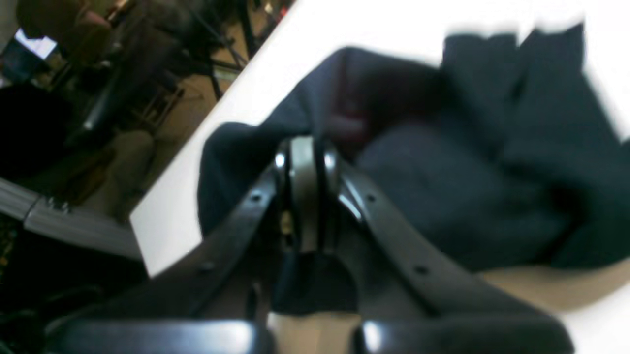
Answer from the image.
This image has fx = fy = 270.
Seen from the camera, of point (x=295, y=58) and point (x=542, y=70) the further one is point (x=295, y=58).
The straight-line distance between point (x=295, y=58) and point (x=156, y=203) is 34.2 cm.
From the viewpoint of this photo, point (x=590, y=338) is 15.4 cm away.
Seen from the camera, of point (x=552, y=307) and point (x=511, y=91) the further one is point (x=511, y=91).
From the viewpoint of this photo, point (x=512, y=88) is 21.2 cm away.
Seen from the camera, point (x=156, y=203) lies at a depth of 46.2 cm.
